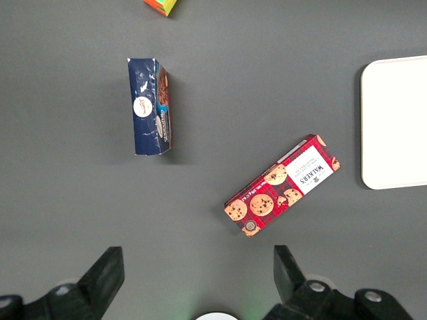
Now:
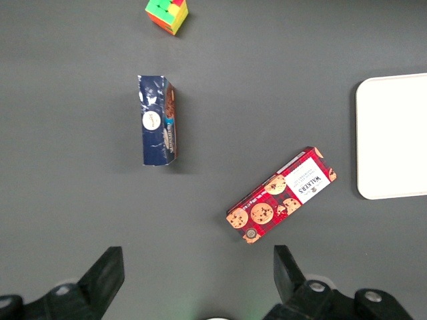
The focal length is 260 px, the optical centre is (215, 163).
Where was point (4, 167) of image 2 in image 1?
out of view
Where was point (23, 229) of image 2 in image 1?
out of view
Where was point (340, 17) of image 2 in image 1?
out of view
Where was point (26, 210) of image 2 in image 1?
out of view
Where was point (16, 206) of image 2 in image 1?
out of view
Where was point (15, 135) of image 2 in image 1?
out of view
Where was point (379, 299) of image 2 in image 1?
on the gripper
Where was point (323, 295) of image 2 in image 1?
on the gripper
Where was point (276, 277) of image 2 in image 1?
on the gripper
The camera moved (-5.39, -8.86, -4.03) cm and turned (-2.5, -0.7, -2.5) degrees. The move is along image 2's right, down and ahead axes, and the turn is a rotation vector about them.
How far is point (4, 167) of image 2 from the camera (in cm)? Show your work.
In image 1: out of view, so can't triangulate
Depth ≈ 54.2 cm
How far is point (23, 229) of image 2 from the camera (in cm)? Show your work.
In image 1: out of view, so can't triangulate
Depth ≈ 56.9 cm
